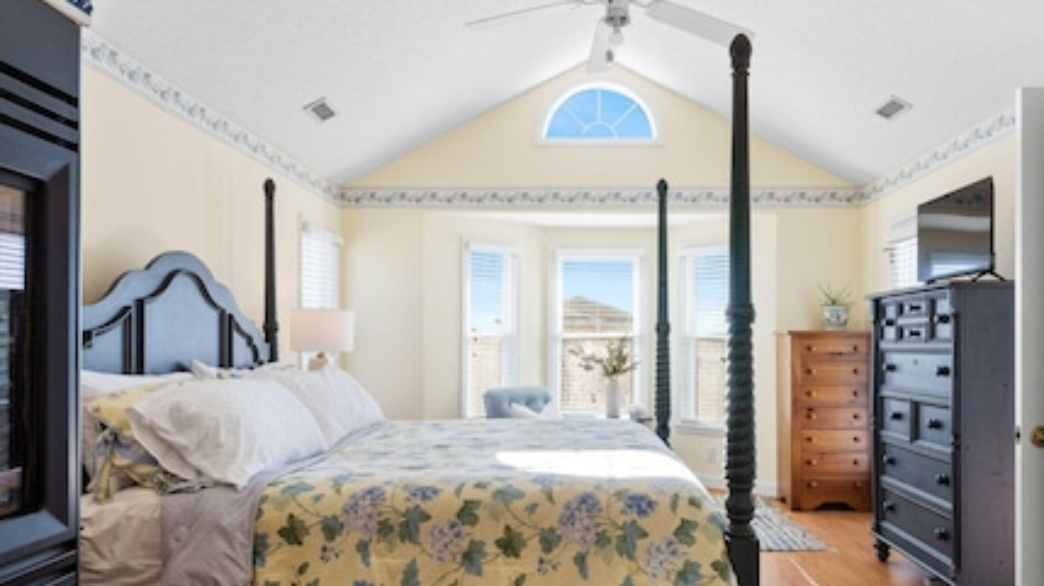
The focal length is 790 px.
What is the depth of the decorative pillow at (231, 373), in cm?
325.2
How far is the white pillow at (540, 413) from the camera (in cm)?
564.5
